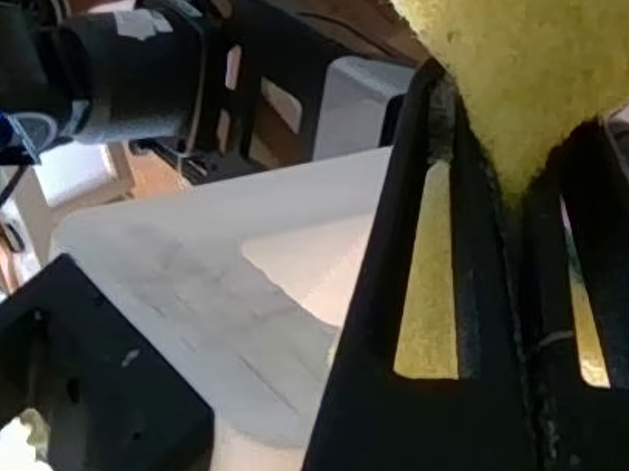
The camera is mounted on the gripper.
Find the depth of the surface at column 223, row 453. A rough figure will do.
About 28 cm from the camera.
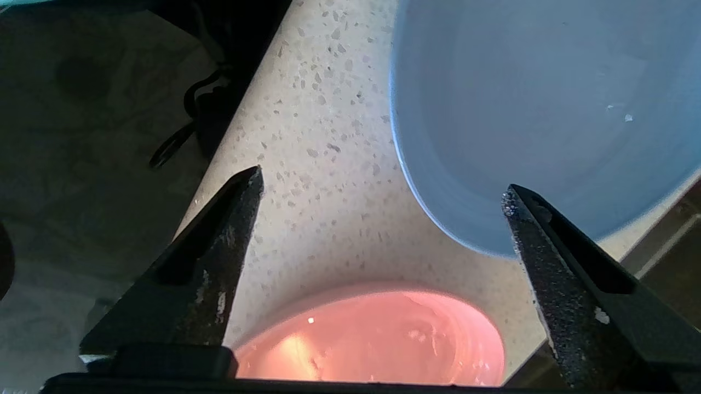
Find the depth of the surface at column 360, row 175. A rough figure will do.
About 18 cm from the camera.
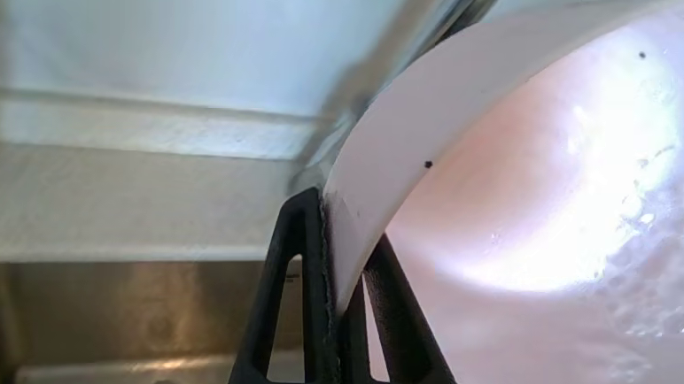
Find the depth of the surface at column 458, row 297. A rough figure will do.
About 19 cm from the camera.
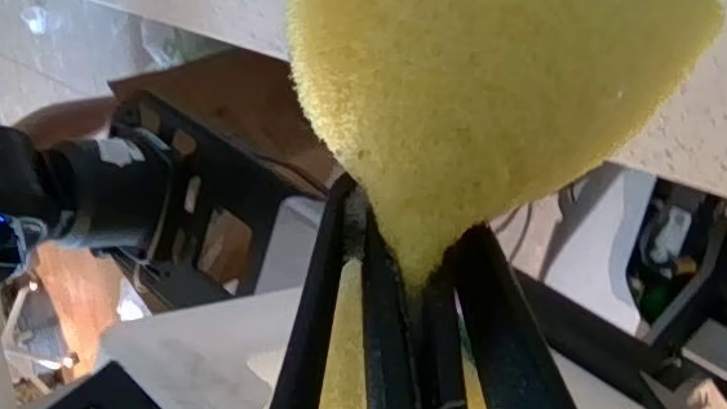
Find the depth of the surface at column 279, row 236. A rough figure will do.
About 59 cm from the camera.
